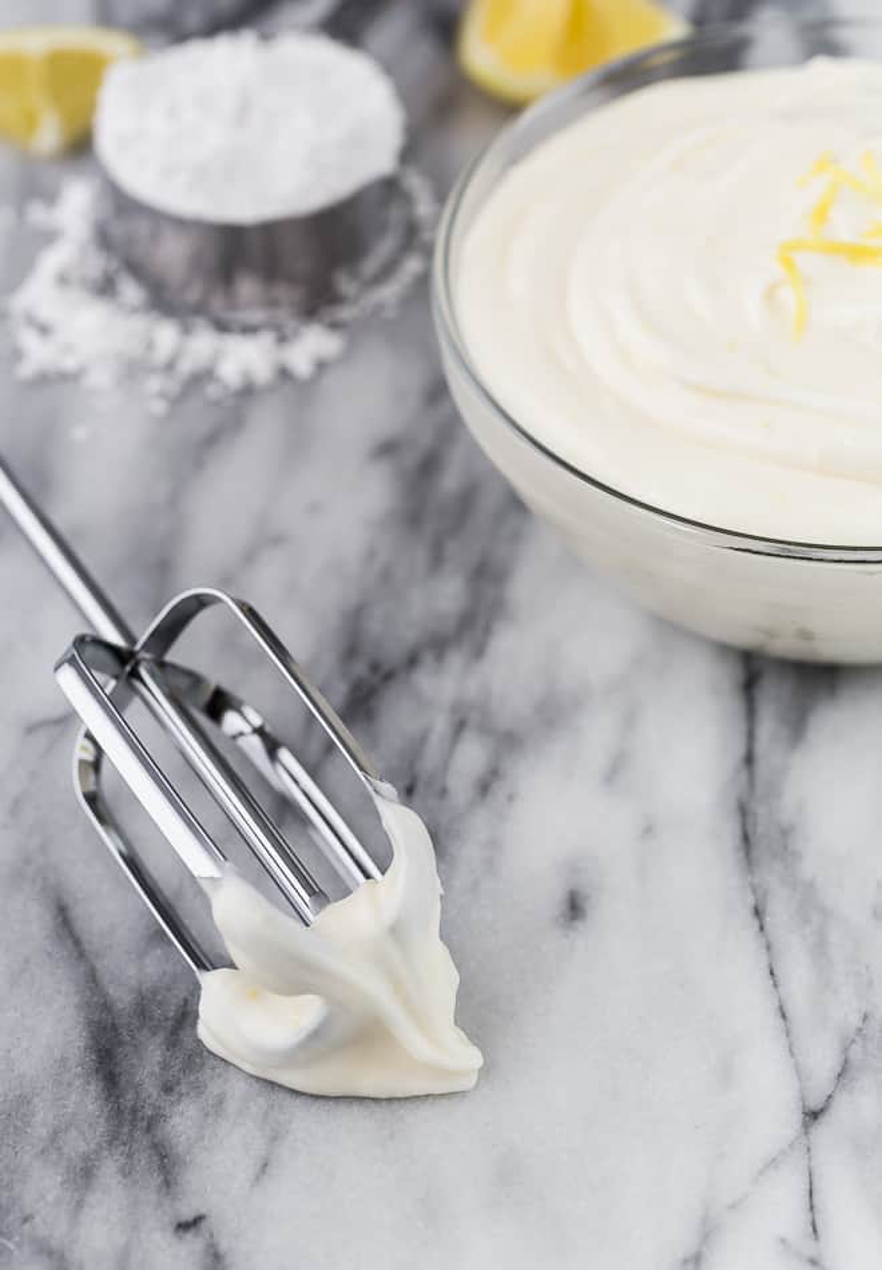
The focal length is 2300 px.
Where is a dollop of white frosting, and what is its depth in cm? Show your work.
Location: (344, 983)
Edge pixels: (199, 1023), (448, 953)
Size in the image = √((448 − 199)² + (1023 − 953)²) = 259 px
Real size ≈ 4.6 cm
Distance from the camera = focal length × real size ÷ size in the image = 2300 × 4.6 ÷ 259 = 40.8 cm
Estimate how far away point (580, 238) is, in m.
0.469
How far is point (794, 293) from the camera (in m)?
0.443
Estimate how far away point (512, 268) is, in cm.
46.5
